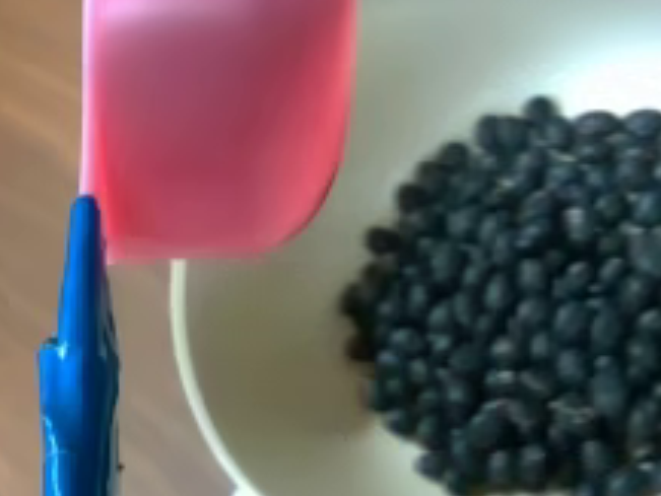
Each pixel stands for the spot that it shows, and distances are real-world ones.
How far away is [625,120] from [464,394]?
8.4cm

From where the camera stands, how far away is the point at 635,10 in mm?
271

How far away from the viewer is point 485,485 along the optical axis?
0.890 ft

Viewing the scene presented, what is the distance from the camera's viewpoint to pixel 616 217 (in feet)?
0.901

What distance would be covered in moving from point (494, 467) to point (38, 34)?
406 millimetres

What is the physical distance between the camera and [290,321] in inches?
11.71

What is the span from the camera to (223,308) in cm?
28.2

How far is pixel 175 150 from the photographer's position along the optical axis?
0.419ft

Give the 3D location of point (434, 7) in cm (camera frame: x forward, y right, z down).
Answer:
(28.7, 2.7, -6.7)

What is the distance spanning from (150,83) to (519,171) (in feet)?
0.608

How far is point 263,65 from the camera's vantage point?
0.126 m

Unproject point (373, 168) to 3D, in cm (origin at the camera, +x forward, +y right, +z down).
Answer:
(31.4, 1.1, -2.5)

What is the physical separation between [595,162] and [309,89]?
0.558 feet

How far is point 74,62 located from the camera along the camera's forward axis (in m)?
0.528

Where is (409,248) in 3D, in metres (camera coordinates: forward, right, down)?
(0.303, 0.021, 0.000)

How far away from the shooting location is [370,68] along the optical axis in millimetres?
300
